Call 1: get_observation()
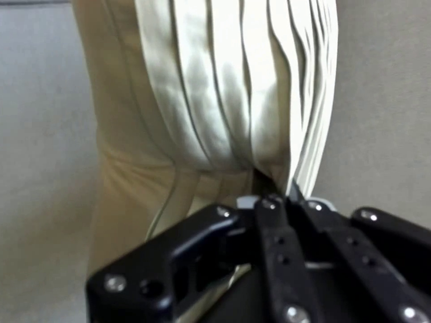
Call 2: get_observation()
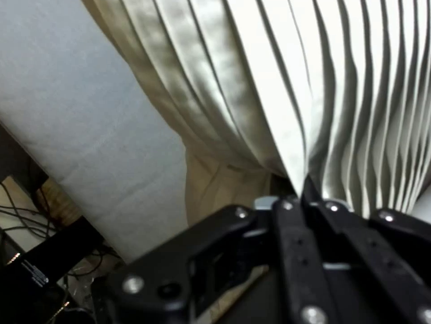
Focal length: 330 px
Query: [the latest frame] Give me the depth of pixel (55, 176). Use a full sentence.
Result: Seen from the camera, pixel (55, 176) lies at a depth of 60.7 cm.
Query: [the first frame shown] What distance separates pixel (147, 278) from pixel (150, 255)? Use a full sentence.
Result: The estimated distance from pixel (150, 255) to pixel (147, 278) is 0.9 cm.
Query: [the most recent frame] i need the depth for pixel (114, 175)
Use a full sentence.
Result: The camera depth at pixel (114, 175) is 58.7 cm.
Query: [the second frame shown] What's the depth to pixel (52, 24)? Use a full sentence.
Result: Pixel (52, 24) appears at a camera distance of 56.4 cm.
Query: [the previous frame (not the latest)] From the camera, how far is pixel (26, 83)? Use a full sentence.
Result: The distance between the lens and pixel (26, 83) is 50.7 cm.
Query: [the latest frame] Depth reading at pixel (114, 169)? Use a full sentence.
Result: The distance from the camera to pixel (114, 169) is 58.6 cm.
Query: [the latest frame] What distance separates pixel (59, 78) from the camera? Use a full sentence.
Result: From the look of it, pixel (59, 78) is 57.4 cm from the camera.
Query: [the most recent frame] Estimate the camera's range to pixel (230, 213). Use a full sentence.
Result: Pixel (230, 213) lies at roughly 11.8 cm from the camera.
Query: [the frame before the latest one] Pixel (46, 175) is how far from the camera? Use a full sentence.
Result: Pixel (46, 175) has a depth from the camera of 50.7 cm.
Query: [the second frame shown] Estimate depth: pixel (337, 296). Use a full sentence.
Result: Pixel (337, 296) is at a depth of 8.4 cm.
